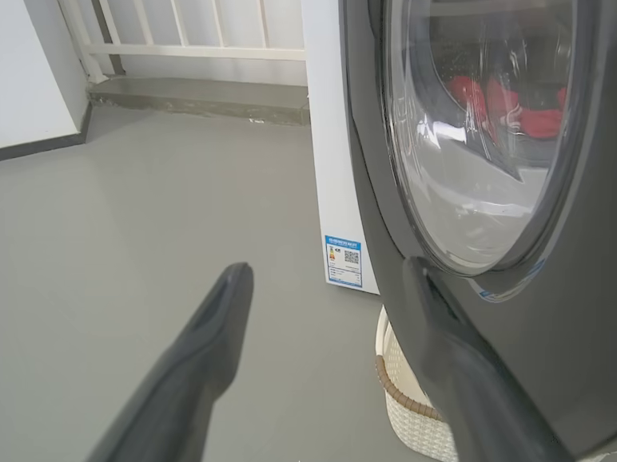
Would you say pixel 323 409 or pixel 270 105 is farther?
pixel 270 105

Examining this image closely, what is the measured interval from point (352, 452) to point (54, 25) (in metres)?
1.502

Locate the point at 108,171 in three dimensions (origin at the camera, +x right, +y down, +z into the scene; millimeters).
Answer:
(-612, -184, 1227)

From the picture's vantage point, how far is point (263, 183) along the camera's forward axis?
1.085 meters

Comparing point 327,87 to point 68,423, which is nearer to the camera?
point 327,87

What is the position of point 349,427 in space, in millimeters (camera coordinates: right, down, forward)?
(56, 262, 535)

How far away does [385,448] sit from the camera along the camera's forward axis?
0.509 meters

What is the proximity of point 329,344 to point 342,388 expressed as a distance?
81mm

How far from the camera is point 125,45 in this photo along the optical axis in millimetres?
1340

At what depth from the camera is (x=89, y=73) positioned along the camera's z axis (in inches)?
57.08

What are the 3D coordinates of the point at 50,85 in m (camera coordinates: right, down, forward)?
(-0.804, -0.454, 1.225)

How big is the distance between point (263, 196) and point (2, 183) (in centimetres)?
84.2

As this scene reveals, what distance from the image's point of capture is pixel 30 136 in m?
1.293

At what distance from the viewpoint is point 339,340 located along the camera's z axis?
2.127 ft

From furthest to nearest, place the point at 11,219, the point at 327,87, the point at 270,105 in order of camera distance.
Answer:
1. the point at 270,105
2. the point at 11,219
3. the point at 327,87

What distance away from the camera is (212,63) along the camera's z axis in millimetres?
1361

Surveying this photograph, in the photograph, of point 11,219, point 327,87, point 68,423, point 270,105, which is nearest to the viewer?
point 327,87

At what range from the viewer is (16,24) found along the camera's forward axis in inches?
44.17

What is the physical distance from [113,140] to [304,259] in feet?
3.169

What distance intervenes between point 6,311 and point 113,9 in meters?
1.038

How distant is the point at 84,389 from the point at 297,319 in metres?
0.337

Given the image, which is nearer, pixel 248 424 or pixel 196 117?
pixel 248 424

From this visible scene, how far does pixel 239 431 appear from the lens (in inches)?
21.54
